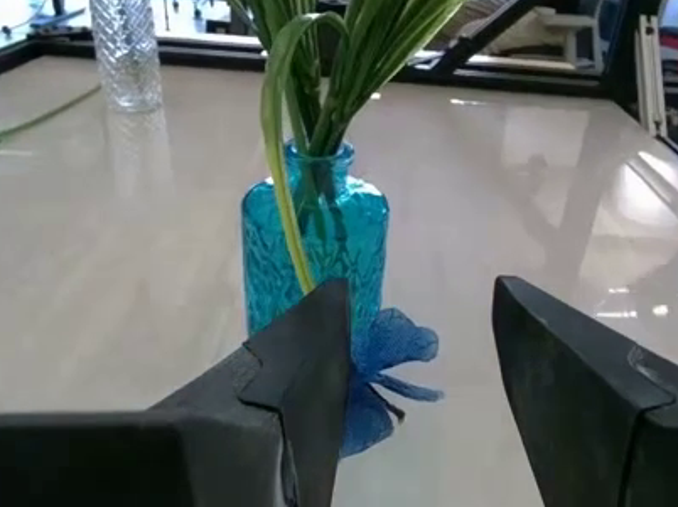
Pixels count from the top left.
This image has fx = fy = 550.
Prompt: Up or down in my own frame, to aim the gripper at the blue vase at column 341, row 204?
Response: down

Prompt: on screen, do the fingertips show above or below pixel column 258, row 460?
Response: above

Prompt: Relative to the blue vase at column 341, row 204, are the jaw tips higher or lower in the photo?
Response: lower

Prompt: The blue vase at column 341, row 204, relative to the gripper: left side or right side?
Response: left

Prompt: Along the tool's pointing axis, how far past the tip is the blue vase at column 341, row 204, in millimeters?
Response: ~120 mm

